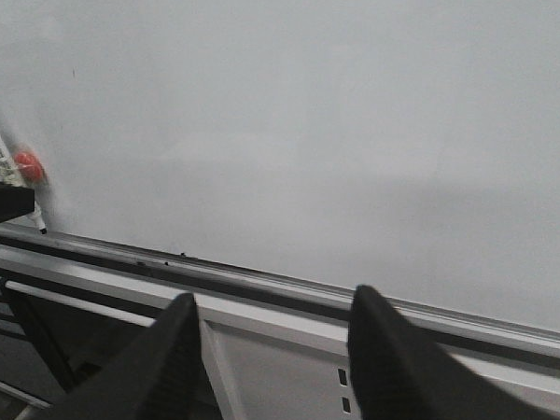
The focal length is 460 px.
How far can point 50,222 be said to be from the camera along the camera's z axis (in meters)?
0.451

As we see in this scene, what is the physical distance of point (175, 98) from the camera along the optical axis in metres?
0.300

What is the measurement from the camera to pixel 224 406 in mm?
518

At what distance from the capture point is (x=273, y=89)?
0.877ft

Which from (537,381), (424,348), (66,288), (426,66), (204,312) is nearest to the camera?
(424,348)

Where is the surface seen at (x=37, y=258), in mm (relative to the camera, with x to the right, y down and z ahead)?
(-270, 53, 513)

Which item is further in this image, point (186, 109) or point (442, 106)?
point (186, 109)

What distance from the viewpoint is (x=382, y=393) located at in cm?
9.0

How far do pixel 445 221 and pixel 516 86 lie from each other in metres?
0.088

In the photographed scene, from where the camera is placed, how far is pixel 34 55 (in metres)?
0.328

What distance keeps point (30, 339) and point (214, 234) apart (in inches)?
16.90

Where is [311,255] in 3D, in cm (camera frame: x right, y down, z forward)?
(2.3, 3.3, 33.5)

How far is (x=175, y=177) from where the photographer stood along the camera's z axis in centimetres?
34.3

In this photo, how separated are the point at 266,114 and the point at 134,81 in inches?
3.80

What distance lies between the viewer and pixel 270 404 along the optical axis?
49.4cm

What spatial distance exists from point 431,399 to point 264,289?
12.26 inches

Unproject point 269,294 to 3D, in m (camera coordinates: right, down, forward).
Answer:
(-0.009, 0.069, 0.378)

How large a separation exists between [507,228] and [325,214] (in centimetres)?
10.8

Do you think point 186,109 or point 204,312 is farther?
point 204,312

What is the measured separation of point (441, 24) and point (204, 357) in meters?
0.385

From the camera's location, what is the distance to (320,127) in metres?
0.270

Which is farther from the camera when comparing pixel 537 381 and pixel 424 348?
pixel 537 381

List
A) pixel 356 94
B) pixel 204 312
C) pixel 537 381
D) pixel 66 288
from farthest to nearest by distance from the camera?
pixel 66 288 > pixel 204 312 > pixel 537 381 > pixel 356 94
